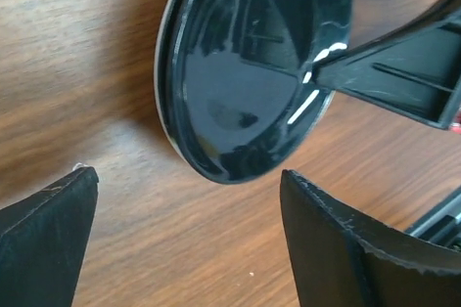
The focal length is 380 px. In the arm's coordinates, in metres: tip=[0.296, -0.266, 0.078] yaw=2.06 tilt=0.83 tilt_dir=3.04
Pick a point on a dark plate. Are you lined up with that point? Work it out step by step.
Dark plate: at (257, 10)
Where the gripper would land if it went straight down: (126, 141)
Gap right in the picture ≈ 0.073 m
Gap up in the picture ≈ 0.072 m
Picture right, in the arm's axes = (cos(yaw), sin(yaw)) = (cos(2.06), sin(2.06)) = (-0.470, 0.883)
Picture up, in the arm's axes = (-sin(yaw), cos(yaw)) = (-0.883, -0.470)
Move = gap right × picture right + gap up × picture up = 0.073 × (-0.470, 0.883) + 0.072 × (-0.883, -0.470) = (-0.098, 0.031) m
Goal = tip + move = (0.296, -0.266) + (-0.098, 0.031) = (0.198, -0.235) m
Length of the move = √((-0.098)² + 0.031²) = 0.103 m
Lined up (within 0.02 m)? 0.103 ≥ 0.02, so no
